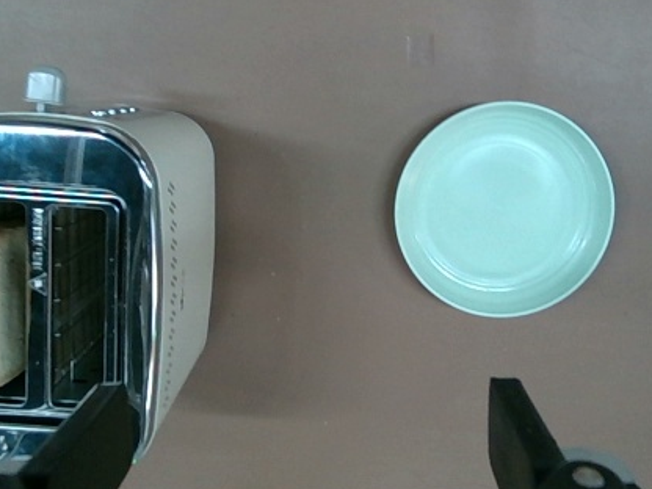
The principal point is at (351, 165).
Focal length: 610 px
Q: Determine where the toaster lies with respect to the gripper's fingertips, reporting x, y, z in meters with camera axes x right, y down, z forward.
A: (-0.144, -0.047, 0.218)
